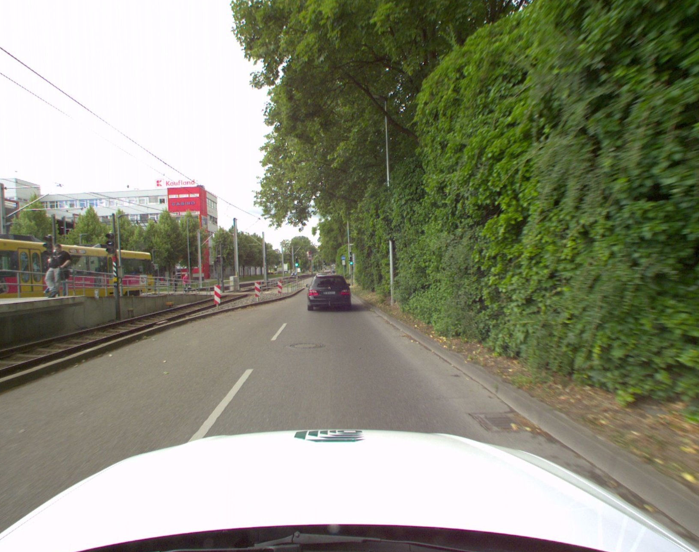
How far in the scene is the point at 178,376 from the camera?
6205mm

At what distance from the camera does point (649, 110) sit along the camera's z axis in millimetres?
3217

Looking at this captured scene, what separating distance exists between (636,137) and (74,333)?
499 inches

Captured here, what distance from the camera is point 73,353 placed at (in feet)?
28.0

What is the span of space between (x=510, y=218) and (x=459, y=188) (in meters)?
1.10

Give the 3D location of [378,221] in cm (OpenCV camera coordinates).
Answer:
(115, -224, 1717)

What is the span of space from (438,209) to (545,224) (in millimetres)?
3033

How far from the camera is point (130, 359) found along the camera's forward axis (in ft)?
24.5

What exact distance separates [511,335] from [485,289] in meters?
0.92

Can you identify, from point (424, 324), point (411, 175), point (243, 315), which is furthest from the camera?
point (243, 315)

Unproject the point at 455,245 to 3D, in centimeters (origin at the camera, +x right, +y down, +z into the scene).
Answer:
(186, -53, 753)

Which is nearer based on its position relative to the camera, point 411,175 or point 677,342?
point 677,342

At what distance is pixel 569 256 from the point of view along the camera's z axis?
4.46 m

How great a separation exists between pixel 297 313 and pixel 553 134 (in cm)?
1252

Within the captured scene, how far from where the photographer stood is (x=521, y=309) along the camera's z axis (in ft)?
17.8

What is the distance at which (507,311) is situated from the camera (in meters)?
5.71

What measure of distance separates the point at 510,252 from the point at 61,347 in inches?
405

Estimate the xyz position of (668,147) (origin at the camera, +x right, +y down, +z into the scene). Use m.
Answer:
(2.42, -0.97, 3.32)

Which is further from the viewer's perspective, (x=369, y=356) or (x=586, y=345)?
(x=369, y=356)

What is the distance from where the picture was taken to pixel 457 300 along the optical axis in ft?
26.3

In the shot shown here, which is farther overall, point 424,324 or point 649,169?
point 424,324

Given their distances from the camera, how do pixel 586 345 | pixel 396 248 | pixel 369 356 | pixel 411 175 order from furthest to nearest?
pixel 396 248 → pixel 411 175 → pixel 369 356 → pixel 586 345

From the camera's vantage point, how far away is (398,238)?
14246 millimetres
